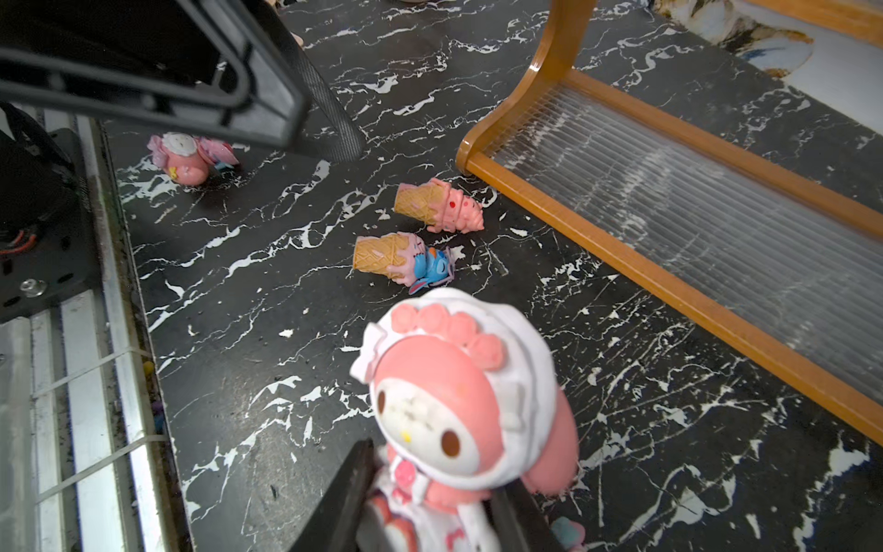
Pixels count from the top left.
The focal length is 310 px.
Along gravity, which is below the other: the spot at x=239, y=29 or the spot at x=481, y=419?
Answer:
spot at x=481, y=419
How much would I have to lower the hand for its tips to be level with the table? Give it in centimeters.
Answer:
11.3
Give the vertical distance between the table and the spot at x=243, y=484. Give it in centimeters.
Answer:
0.0
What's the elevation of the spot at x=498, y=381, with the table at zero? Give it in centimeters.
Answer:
15.2
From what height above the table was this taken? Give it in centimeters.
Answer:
22.1
